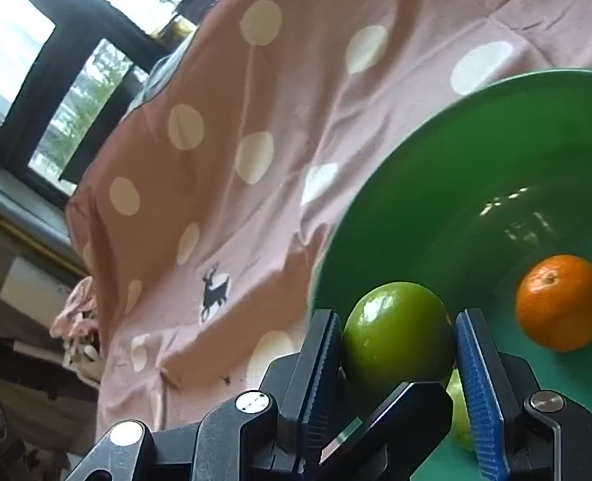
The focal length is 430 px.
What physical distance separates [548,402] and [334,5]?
0.560 m

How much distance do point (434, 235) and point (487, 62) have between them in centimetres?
19.5

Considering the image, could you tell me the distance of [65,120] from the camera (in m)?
1.354

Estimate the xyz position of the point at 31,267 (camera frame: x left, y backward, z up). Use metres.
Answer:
(0.878, -1.220, -0.099)

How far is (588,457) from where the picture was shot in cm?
5.4

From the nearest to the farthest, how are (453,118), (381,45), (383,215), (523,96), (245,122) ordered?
1. (523,96)
2. (453,118)
3. (383,215)
4. (381,45)
5. (245,122)

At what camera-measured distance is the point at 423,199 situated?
0.255 metres

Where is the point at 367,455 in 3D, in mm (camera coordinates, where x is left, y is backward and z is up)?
(-14, -90, -50)

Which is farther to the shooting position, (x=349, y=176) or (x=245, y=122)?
(x=245, y=122)

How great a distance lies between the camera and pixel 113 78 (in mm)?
1288

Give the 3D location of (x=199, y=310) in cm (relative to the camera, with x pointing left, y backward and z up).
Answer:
(12.7, -54.5, -8.9)

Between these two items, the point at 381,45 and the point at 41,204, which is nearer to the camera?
the point at 381,45

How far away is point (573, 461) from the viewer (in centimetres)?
5.4

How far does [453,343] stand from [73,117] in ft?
5.160

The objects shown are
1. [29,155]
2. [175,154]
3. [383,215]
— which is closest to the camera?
[383,215]

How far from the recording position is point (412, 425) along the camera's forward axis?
0.307ft

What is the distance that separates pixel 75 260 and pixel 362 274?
1.335 m

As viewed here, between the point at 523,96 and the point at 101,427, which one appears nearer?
the point at 523,96

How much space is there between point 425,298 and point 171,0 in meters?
1.397

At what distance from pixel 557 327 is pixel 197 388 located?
38.6 centimetres

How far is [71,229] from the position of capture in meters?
0.788

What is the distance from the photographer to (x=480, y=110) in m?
0.218

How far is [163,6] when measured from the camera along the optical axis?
3.921 ft
